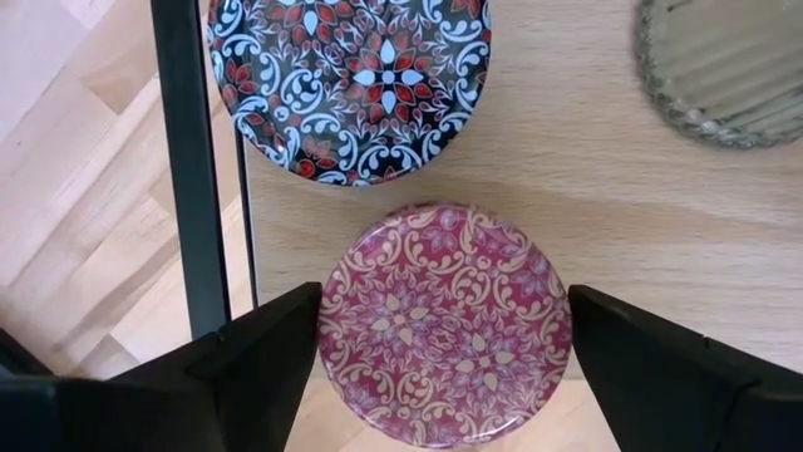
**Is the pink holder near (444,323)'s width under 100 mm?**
yep

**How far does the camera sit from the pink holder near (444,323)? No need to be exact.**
The camera is 92 mm from the pink holder near (444,323).

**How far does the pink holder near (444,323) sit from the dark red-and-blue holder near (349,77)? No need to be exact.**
It comes to 57 mm.

